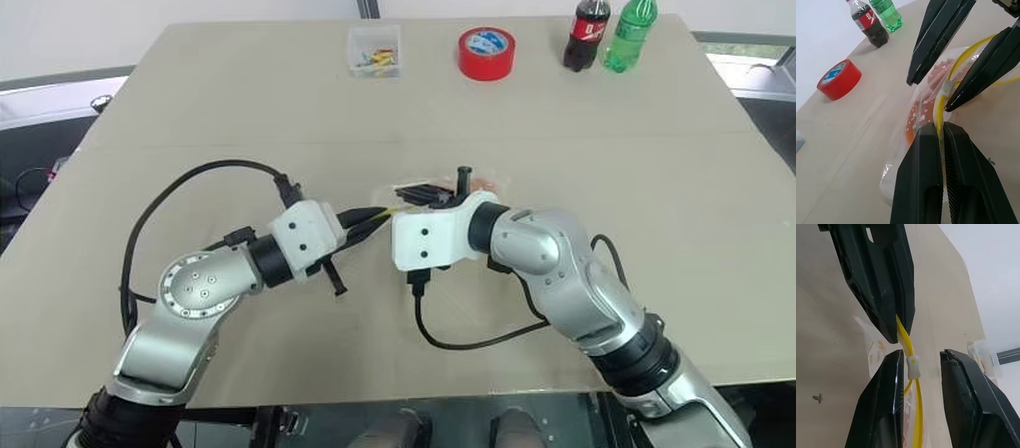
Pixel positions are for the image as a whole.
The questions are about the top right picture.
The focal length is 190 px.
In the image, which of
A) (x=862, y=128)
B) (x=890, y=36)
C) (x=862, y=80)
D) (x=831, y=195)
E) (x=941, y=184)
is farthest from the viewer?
(x=890, y=36)

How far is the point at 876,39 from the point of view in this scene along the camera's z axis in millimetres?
538

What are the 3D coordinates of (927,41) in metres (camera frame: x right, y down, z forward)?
(0.010, -0.033, 0.087)

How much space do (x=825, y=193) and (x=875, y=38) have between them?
427mm

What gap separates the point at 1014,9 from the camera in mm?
99

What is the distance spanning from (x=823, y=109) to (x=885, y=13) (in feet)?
1.069

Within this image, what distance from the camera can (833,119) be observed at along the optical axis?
406 millimetres

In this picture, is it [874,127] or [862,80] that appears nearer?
[874,127]

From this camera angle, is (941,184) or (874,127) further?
(874,127)

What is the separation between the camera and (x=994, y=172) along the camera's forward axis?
2.49 inches

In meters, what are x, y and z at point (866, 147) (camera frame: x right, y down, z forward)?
(-0.060, 0.052, 0.270)

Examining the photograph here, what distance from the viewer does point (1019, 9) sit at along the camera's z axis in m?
0.097

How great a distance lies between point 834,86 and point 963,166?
0.443 metres

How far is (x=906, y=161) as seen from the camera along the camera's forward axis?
0.071 meters

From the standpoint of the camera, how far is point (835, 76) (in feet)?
1.510

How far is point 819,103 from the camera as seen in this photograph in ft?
1.708

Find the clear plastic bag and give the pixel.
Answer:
[925, 112]

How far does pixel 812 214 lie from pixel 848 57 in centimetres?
54.0
